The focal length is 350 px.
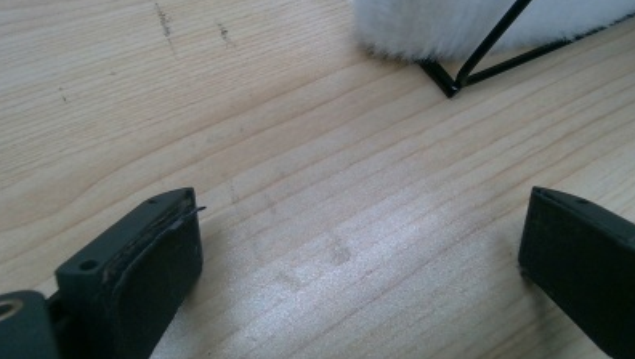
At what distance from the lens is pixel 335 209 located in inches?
4.39

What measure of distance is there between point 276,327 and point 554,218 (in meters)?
0.075

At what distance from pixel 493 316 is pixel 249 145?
0.305 ft

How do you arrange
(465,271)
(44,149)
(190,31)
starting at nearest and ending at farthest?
(465,271), (44,149), (190,31)

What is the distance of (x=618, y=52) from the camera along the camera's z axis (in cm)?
13.7

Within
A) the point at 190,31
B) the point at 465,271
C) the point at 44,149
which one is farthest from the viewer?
the point at 190,31

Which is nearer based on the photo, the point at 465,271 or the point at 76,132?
the point at 465,271

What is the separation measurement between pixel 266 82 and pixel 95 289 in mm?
98

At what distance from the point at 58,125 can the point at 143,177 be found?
0.041m

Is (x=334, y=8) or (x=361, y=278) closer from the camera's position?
(x=361, y=278)

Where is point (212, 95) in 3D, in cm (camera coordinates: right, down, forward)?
(-4.0, -3.2, 13.3)

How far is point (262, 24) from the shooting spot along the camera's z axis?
0.148 m

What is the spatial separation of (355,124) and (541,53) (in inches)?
3.27

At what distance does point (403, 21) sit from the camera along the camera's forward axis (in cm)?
12.0

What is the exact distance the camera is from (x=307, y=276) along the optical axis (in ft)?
0.337

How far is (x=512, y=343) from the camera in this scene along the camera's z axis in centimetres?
9.3

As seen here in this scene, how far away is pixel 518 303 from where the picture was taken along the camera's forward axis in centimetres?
9.7

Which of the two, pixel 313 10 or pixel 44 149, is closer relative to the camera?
pixel 44 149

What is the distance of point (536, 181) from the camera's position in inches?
4.50

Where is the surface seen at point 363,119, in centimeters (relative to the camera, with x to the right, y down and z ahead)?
(1.7, -2.2, 12.7)

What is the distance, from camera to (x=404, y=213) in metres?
0.110

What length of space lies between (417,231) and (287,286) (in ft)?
0.141

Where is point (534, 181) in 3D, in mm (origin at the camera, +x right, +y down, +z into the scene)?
(72, 1, 114)
